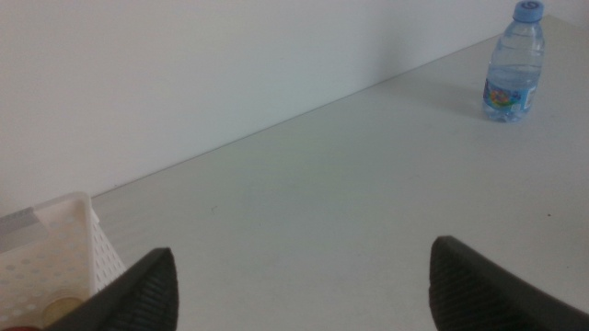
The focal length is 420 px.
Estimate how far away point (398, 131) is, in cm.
62.0
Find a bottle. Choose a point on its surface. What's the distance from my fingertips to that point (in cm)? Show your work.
Where the fingertips would meet: pixel (312, 267), depth ≈ 11.9 cm
Bottle: pixel (514, 64), depth ≈ 54.4 cm
Forward = object depth − fingertip depth = 54.4 − 11.9 = 42.5 cm
Right of the fingertips ≈ 27.7 cm
Down from the fingertips ≈ -16.2 cm
Distance = √(forward² + right² + down²) = √(42.5² + 27.7² + (-16.2)²) = 53.3 cm
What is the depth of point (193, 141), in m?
0.641
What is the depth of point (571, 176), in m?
0.512
